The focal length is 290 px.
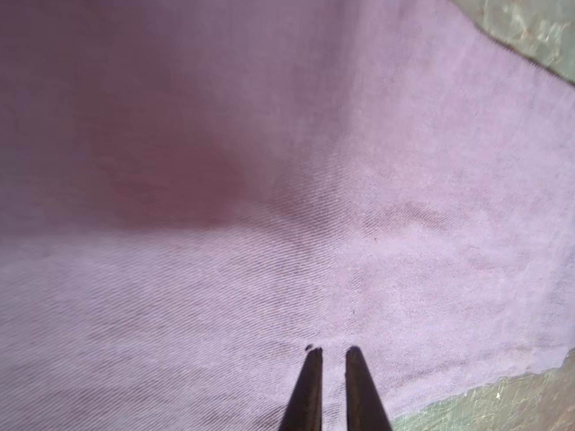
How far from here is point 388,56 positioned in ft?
0.41

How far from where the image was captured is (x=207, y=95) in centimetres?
11.2

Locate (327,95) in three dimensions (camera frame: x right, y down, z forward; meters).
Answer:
(0.018, -0.048, 0.123)

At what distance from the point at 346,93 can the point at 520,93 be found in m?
0.12

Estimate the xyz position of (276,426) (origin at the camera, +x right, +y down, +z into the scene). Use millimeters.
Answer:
(-4, 111, 177)

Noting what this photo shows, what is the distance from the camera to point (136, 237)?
0.12 meters

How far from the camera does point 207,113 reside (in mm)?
114

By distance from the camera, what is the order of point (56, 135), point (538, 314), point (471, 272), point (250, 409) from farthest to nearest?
1. point (538, 314)
2. point (471, 272)
3. point (250, 409)
4. point (56, 135)

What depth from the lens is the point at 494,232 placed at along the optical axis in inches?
7.18

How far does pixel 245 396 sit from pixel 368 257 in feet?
0.30

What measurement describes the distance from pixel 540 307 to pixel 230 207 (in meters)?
0.29

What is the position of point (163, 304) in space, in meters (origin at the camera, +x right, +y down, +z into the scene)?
(-0.049, 0.034, 0.133)

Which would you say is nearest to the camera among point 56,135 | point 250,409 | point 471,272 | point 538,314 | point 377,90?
point 56,135

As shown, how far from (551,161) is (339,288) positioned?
0.18m

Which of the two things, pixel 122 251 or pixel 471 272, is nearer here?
pixel 122 251

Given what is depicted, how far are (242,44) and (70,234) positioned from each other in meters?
0.09

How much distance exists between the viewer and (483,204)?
17.1cm

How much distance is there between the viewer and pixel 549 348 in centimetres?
28.0

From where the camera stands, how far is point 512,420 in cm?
30.3

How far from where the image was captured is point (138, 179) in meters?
0.12

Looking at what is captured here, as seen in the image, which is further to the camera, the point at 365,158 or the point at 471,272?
the point at 471,272

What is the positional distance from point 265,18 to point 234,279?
10.1 cm
